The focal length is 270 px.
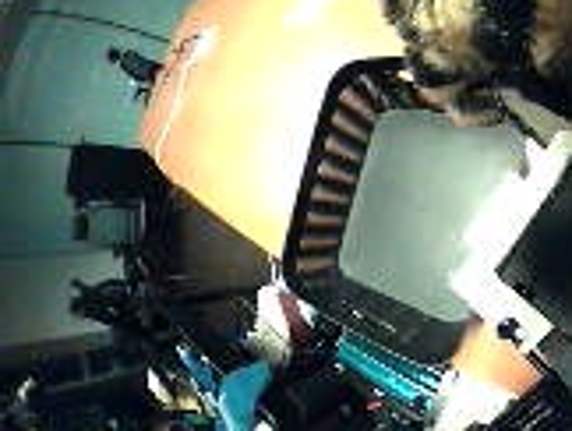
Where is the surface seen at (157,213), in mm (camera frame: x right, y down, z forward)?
(-1903, -70, 3972)

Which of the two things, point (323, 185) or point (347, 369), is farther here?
point (347, 369)

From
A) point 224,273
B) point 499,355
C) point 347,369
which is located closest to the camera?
point 499,355

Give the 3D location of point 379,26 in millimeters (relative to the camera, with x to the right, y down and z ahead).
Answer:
(169, -434, 515)

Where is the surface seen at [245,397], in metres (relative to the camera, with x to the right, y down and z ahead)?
(-0.125, 0.411, 0.554)

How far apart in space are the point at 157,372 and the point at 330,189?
99.6 centimetres

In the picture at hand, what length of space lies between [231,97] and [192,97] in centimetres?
44.7

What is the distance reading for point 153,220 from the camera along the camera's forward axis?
3.951 metres

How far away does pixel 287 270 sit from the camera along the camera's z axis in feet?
1.430

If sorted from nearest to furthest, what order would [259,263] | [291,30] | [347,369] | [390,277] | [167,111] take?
[390,277], [347,369], [291,30], [167,111], [259,263]

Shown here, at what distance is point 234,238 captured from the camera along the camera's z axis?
254.8 cm

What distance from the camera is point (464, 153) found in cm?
34.4

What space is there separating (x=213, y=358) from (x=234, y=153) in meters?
0.605

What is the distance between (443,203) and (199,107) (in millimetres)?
1127

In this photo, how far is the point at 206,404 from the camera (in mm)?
802

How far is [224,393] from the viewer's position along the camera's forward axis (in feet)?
2.062

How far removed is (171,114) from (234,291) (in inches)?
41.04

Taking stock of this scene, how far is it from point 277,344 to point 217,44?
4.763 ft

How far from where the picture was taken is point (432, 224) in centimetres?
37.4

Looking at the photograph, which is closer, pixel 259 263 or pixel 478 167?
pixel 478 167

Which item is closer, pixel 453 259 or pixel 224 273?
pixel 453 259

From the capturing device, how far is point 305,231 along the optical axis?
445mm

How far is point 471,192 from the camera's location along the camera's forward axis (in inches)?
13.01
